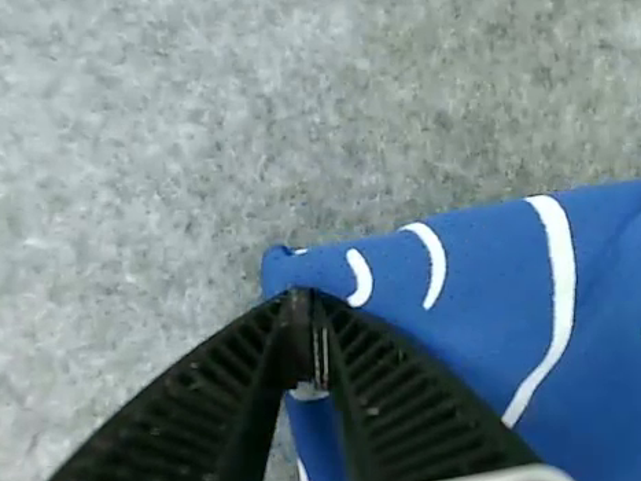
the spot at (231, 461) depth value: 8.8 centimetres
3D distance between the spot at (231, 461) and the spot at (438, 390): 3.3 centimetres
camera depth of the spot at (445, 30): 12.4 centimetres
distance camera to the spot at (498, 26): 12.4 centimetres
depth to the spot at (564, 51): 12.6 centimetres
